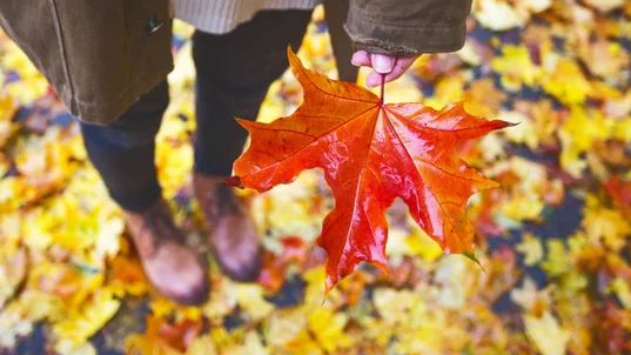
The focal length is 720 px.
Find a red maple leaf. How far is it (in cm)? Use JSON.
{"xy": [370, 166], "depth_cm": 72.9}
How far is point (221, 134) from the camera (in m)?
1.09
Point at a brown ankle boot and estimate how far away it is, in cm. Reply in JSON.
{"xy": [229, 228], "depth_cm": 122.1}
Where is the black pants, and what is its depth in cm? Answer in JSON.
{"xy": [215, 107], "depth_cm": 105.0}
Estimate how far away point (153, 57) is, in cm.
80.3
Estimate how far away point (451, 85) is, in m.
1.50
